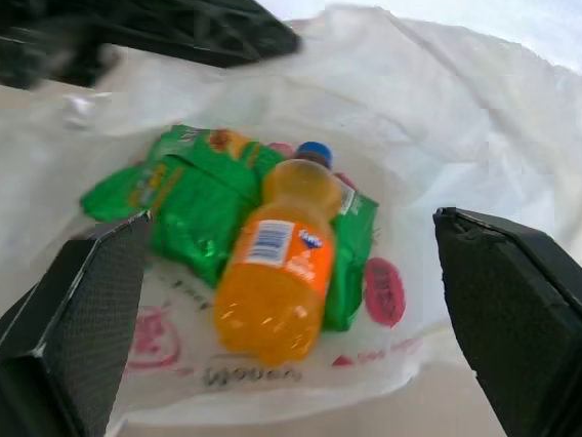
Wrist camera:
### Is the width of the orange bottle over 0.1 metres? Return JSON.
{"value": false}

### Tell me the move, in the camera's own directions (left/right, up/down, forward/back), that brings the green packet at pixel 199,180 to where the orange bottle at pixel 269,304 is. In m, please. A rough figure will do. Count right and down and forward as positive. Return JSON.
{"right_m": 0.04, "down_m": 0.06, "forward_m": -0.07}

